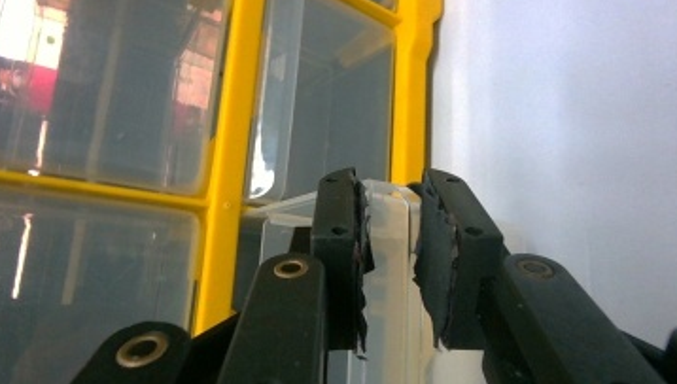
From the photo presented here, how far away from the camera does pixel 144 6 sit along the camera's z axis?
0.161 metres

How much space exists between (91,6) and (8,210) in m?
0.077

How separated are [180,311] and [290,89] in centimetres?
9.9

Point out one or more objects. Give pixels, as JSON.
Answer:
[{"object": "clear drawer", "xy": [388, 248]}]

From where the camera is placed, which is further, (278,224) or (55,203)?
(278,224)

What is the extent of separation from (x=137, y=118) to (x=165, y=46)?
1.27 inches

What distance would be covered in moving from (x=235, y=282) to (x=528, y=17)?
179 millimetres

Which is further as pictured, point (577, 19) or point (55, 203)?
point (577, 19)

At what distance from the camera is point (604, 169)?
15.4cm

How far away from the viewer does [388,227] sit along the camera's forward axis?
0.093m

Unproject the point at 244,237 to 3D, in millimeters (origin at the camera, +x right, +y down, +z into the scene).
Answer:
(-37, 18, 164)

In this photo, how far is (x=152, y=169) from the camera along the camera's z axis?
15.5cm

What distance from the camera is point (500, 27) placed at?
8.07 inches

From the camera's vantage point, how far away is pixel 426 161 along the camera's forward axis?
0.234 meters

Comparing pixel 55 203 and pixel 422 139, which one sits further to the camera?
pixel 422 139

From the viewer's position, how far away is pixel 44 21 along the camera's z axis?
0.140 m

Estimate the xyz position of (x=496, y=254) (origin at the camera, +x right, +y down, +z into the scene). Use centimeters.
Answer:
(2.8, 1.1, 7.1)

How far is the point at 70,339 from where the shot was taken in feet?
0.437
